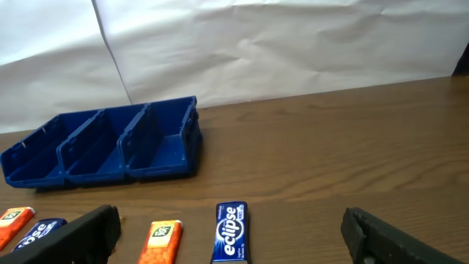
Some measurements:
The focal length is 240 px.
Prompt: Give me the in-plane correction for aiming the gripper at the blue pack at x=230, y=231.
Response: left: 0.5 centimetres / down: 14.0 centimetres

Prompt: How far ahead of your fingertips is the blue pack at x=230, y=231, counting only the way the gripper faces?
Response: 10.4 centimetres

